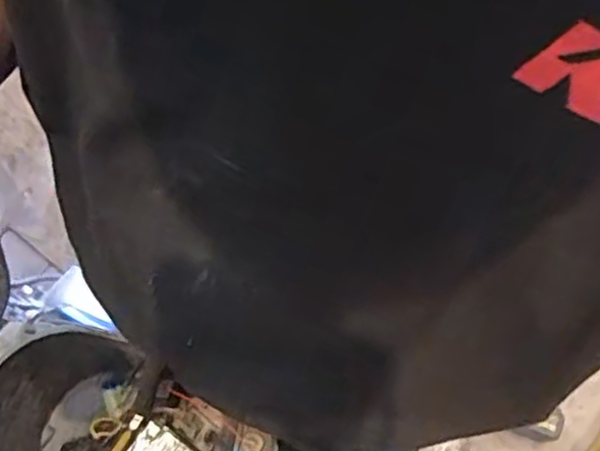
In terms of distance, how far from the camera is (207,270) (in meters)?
0.322

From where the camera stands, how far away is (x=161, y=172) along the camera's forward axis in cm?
29.7

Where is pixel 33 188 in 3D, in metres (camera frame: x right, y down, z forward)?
(-0.589, -0.073, 1.511)

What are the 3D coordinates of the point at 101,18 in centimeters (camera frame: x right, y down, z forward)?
(-7.5, -7.5, 26.6)

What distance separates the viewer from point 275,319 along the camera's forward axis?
0.343m

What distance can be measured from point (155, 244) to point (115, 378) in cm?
59.7

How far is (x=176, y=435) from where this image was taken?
2.762 ft

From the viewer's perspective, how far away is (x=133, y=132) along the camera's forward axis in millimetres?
294

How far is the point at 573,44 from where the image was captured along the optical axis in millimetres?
215

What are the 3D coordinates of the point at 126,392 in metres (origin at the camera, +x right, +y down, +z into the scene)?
(-0.215, 0.208, 0.822)

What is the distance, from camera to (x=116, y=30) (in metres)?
0.265

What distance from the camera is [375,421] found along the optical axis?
39.2cm

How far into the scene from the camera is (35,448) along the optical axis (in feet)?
2.627
